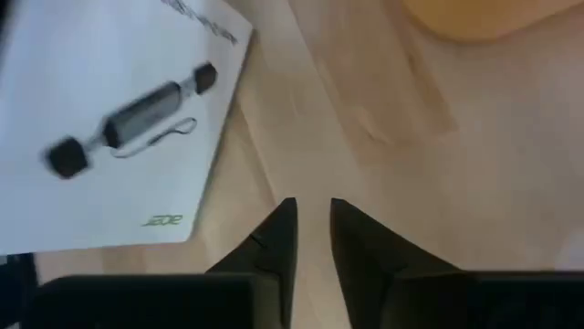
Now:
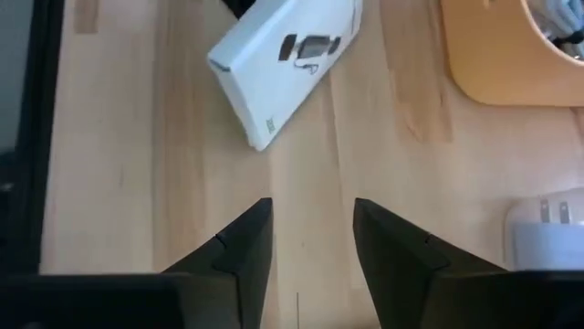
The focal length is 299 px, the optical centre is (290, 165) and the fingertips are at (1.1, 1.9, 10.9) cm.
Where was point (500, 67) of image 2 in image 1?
out of view
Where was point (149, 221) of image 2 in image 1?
out of view
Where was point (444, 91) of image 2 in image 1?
[414, 47]
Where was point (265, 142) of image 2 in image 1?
[182, 233]
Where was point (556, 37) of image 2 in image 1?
out of view
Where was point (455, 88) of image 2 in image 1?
[430, 35]
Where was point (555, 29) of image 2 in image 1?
out of view
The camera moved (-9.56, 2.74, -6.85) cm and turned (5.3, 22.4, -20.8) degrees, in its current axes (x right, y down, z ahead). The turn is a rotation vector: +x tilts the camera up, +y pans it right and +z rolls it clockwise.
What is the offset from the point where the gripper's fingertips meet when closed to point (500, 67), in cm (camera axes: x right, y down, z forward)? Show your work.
In image 1: out of view, so can't triangulate
Depth ≈ 16.8 cm
Right of the camera ≈ 12.0 cm
Down from the camera ≈ -5.6 cm
From the fingertips = (right, down, depth) − fingertips = (12.0, -5.6, 16.8) − (1.1, 1.9, 10.9) = (10.9, -7.5, 5.9) cm
Between the fingers? no
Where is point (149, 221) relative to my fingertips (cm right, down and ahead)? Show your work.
In image 1: out of view, so can't triangulate
Depth ≈ 16.1 cm
Right of the camera = (x − centre x) × depth / focal length = (149 − 290) × 16.1 / 299 = -7.6 cm
Down from the camera = (y − centre y) × depth / focal length = (221 − 165) × 16.1 / 299 = 3.0 cm
From the fingertips = (right, down, depth) − fingertips = (-7.6, 3.0, 16.1) − (1.1, 1.9, 10.9) = (-8.7, 1.1, 5.2) cm
Between the fingers? no
